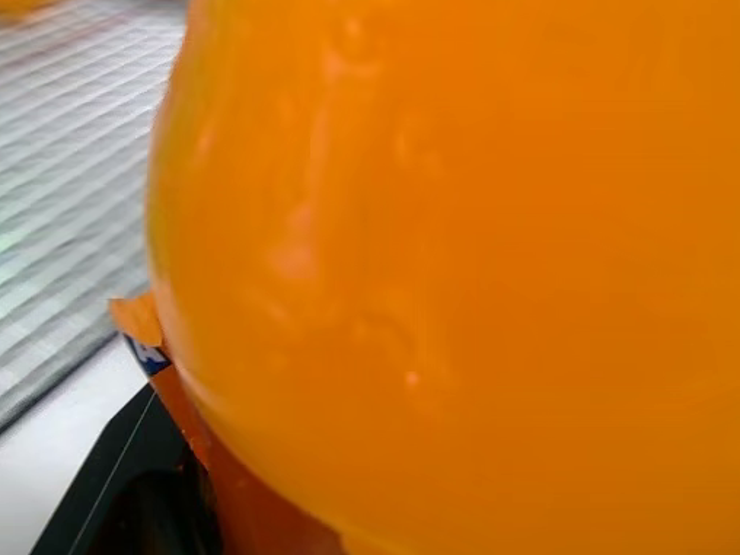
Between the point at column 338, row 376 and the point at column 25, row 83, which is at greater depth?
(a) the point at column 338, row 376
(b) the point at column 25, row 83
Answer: b
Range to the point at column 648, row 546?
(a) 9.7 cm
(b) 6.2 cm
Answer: b
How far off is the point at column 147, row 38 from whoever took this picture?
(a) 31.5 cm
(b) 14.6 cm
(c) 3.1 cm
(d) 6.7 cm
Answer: a
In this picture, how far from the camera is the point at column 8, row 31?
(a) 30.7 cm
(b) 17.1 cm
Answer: a
